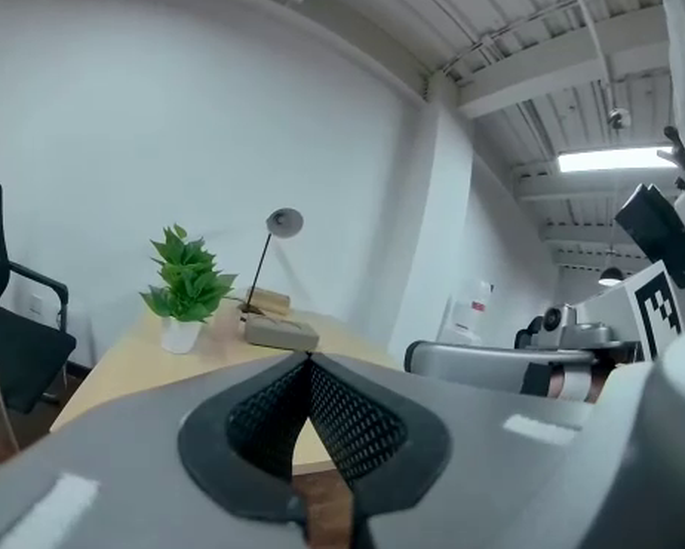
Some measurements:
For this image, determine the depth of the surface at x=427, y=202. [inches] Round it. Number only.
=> 57
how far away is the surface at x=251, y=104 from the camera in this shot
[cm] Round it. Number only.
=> 96
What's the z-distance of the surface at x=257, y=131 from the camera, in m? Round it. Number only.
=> 1.01
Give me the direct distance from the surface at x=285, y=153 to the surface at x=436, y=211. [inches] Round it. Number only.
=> 43
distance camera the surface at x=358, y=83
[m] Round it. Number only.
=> 1.28
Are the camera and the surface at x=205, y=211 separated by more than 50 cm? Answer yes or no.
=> Yes
